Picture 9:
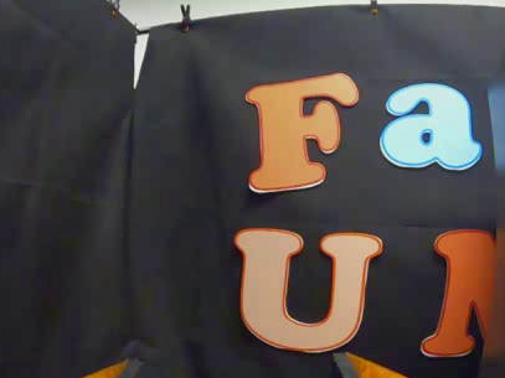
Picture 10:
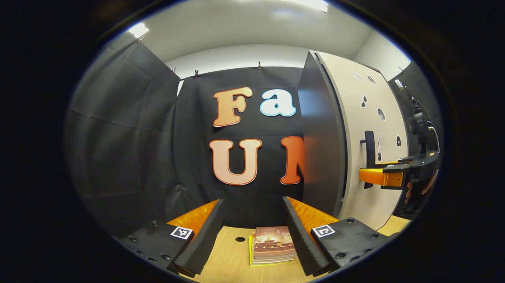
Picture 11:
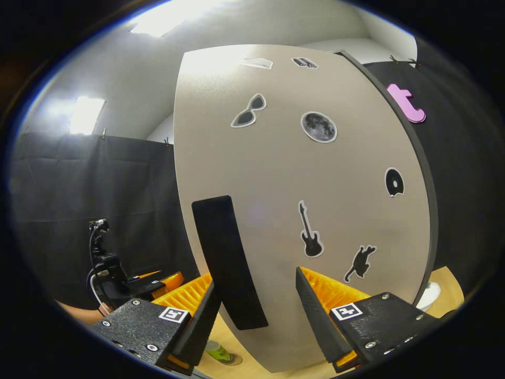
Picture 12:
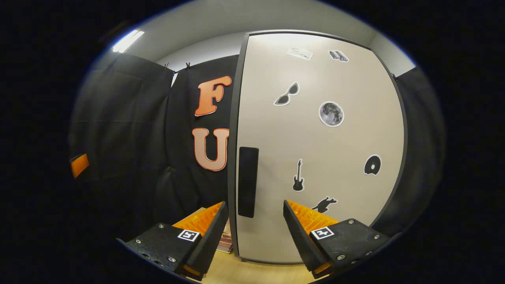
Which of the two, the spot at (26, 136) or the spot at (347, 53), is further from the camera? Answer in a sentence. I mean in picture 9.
Of the two, the spot at (26, 136) and the spot at (347, 53), the farther is the spot at (347, 53).
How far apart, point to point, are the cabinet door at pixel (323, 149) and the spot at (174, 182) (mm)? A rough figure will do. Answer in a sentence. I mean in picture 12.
distance from the cabinet door at pixel (323, 149) to the spot at (174, 182) is roughly 875 millimeters
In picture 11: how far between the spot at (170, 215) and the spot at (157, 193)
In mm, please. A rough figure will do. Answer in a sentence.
The straight-line distance between the spot at (170, 215) and the spot at (157, 193) is 253 millimeters.
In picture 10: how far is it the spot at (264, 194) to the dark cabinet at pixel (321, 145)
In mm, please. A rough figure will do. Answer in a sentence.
distance from the spot at (264, 194) to the dark cabinet at pixel (321, 145) is roughly 462 millimeters
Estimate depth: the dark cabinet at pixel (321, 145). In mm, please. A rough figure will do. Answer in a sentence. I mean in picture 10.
Relative to the camera, the dark cabinet at pixel (321, 145) sits at a depth of 373 millimeters.
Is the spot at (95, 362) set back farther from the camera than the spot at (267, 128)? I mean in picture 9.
No
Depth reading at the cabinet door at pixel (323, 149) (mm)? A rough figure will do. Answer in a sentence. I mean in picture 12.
From the lens, the cabinet door at pixel (323, 149) is about 194 millimeters away.
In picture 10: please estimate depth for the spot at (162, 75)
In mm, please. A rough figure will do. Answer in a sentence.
Measured from the camera, the spot at (162, 75) is 592 millimeters away.
